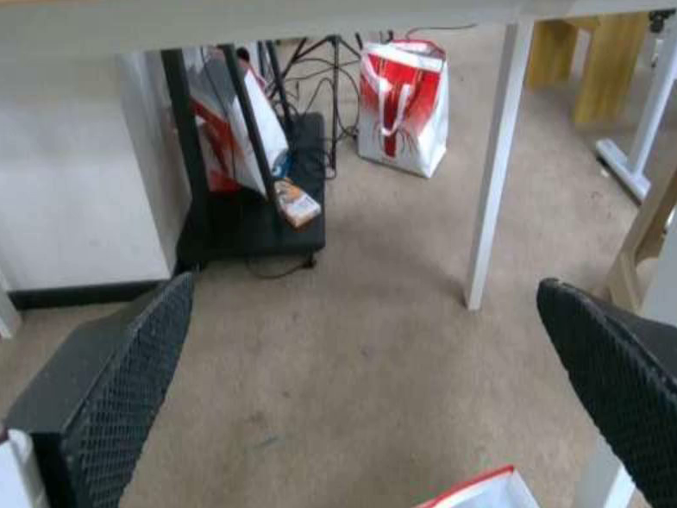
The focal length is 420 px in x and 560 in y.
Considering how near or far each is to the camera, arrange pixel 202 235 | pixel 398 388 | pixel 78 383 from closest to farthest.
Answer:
pixel 78 383
pixel 398 388
pixel 202 235

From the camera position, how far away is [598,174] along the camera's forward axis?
1488 millimetres

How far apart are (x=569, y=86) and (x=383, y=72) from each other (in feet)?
3.584

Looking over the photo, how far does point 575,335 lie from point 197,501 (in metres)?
0.820

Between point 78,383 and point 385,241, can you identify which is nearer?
point 78,383

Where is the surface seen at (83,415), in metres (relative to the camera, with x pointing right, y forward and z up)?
(-0.043, 0.069, -0.020)

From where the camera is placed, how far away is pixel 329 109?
6.145 ft

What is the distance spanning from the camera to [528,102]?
74.50 inches

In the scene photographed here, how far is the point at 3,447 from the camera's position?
0.196 ft

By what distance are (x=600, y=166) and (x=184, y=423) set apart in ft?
4.949

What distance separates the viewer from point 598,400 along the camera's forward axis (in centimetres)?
9.8

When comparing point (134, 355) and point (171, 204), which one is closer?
point (134, 355)

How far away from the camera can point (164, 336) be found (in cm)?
9.5

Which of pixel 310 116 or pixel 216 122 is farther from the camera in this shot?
pixel 310 116

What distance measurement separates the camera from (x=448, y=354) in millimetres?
992

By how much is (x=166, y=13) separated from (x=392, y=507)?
2.393 feet

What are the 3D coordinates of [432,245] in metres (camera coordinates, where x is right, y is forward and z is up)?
(0.282, 1.261, 0.018)

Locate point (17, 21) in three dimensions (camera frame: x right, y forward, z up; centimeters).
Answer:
(-15.2, 19.7, 8.3)

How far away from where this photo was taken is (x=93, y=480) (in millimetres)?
71

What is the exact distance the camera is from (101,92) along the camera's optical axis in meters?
0.882

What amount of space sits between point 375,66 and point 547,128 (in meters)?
0.780

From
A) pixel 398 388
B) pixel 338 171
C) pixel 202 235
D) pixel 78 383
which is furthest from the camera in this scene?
pixel 338 171

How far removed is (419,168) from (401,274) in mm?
440
